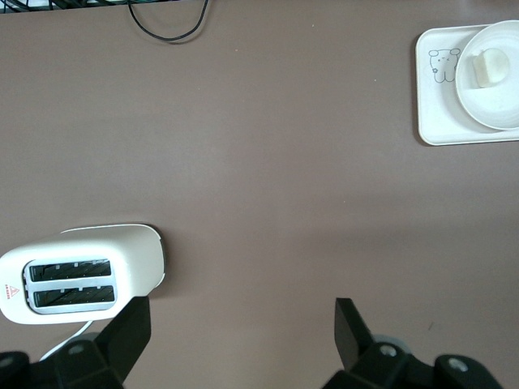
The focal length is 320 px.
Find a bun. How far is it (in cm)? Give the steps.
Position in the image: (489, 66)
Opposite edges: (488, 49), (495, 83)
Apparent size = sqrt((495 - 488)^2 + (83 - 49)^2) = 35 px
True size: about 6.7 cm
Depth = focal length * true size / apparent size = 320 * 6.7 / 35 = 61.3 cm
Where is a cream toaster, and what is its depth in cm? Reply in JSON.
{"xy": [81, 272], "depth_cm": 50.1}
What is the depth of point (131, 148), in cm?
62.8
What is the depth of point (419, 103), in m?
0.61
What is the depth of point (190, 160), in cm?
62.8
